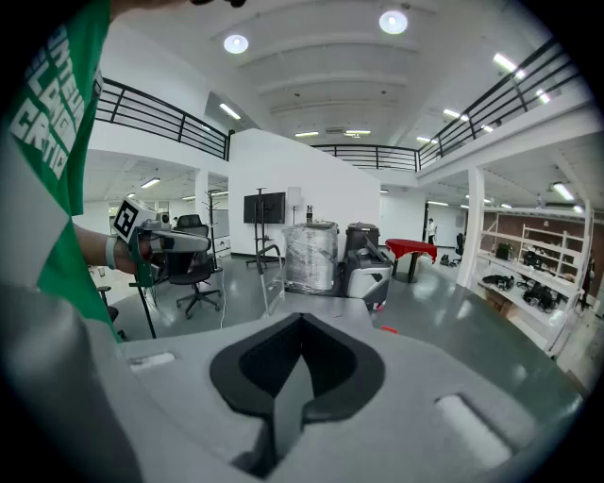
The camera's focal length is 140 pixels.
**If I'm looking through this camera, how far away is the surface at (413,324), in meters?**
1.28

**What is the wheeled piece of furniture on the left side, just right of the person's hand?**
A black office chair

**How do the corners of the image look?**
Dark, with a fisheye vignette

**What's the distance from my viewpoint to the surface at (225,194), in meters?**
5.23

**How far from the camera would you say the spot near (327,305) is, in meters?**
1.53

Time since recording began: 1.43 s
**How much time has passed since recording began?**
1.43 seconds have passed since recording began.

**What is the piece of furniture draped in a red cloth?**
A table

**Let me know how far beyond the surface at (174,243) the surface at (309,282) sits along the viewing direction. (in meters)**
1.56

